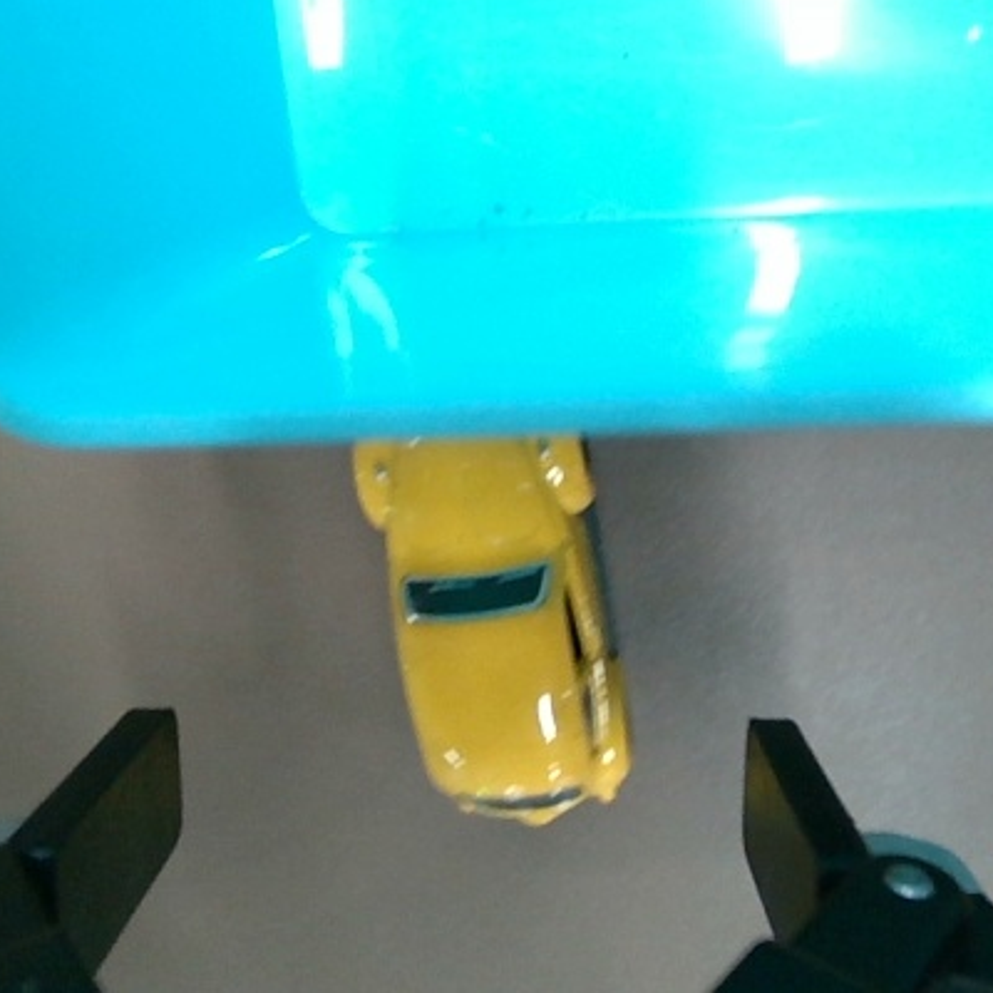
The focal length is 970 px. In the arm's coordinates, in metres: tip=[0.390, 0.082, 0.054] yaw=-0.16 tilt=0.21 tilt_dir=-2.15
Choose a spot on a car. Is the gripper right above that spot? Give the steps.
Car: at (495, 644)
Spot straight below the gripper: (483, 683)
Gap right in the image ≈ 0.003 m
Gap up in the image ≈ 0.009 m
Image right, in the arm's axes = (cos(yaw), sin(yaw)) = (cos(-0.16), sin(-0.16)) = (0.987, -0.159)
Image up, in the arm's axes = (-sin(yaw), cos(yaw)) = (0.159, 0.987)
Move = gap right * image right + gap up * image up = 0.003 * (0.987, -0.159) + 0.009 * (0.159, 0.987) = (0.004, 0.008) m
Goal = tip + move = (0.390, 0.082) + (0.004, 0.008) = (0.394, 0.090) m
Distance to move = sqrt(0.004^2 + 0.008^2) = 0.009 m
Lined up (within 0.02 m)? 0.009 < 0.02, so yes
